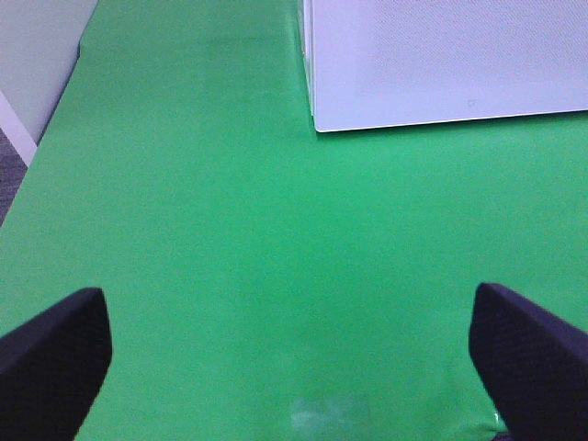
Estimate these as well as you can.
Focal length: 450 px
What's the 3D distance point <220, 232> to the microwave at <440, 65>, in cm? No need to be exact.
30
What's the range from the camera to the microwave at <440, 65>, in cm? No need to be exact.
49
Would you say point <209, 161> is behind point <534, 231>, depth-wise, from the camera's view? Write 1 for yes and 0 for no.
1
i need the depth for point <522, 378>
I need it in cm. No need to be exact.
10
